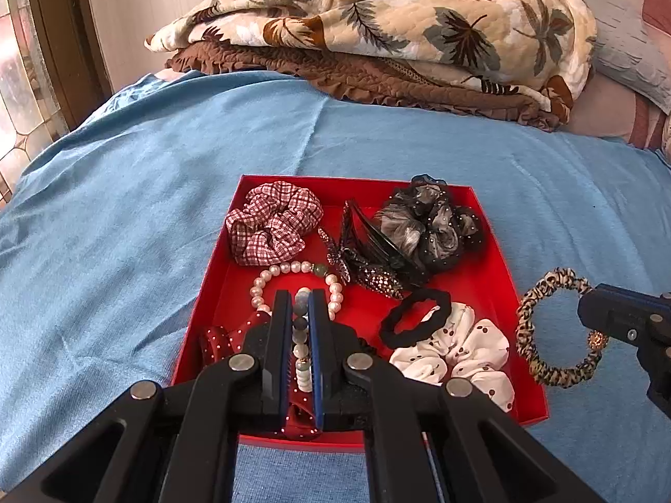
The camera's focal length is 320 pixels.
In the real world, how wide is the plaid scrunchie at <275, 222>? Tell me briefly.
I'd say 90 mm.
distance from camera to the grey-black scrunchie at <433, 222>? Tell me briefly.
Looks like 242 mm.
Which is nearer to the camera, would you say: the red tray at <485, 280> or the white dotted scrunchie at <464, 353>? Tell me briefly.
The white dotted scrunchie is nearer the lens.
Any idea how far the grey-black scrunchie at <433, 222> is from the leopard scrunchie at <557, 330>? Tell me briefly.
I get 160 mm.
